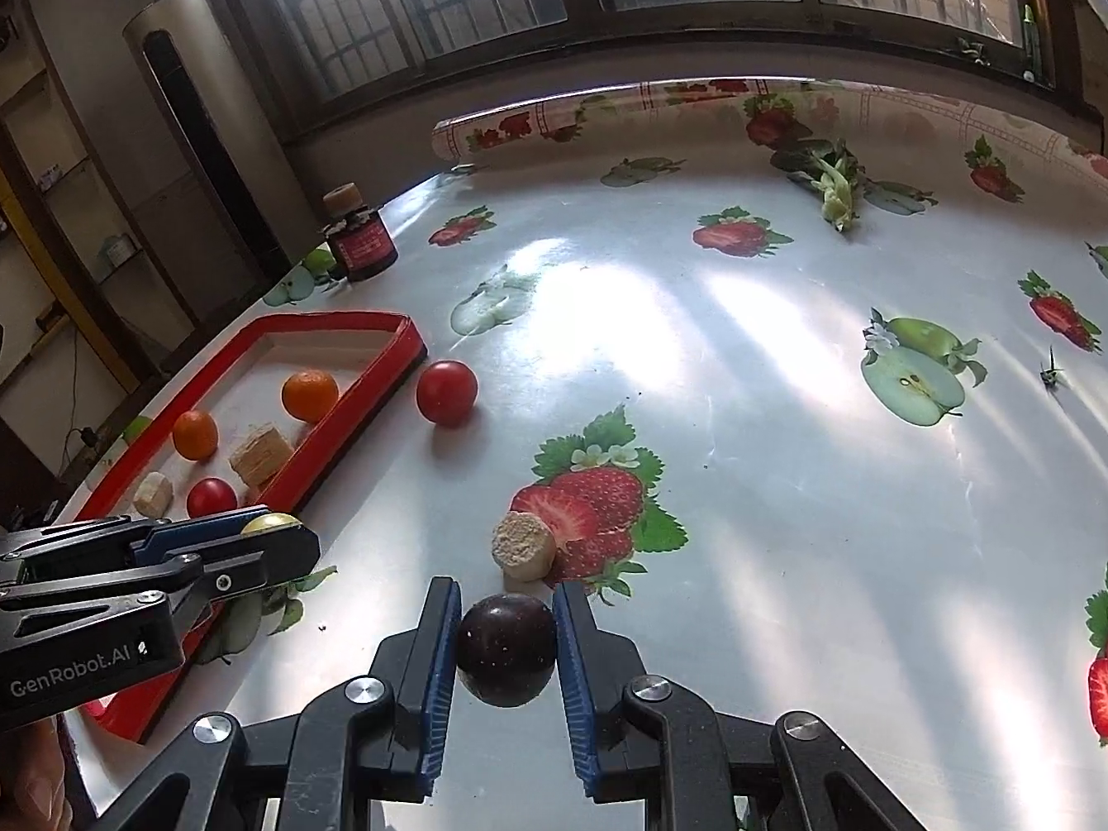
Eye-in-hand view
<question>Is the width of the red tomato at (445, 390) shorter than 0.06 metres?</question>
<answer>Yes</answer>
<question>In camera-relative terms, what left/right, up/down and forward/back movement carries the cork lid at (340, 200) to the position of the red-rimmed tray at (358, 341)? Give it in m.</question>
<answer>0.05 metres to the right, 0.15 metres down, 0.06 metres back</answer>
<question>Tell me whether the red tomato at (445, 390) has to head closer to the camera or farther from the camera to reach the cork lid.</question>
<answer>Farther</answer>
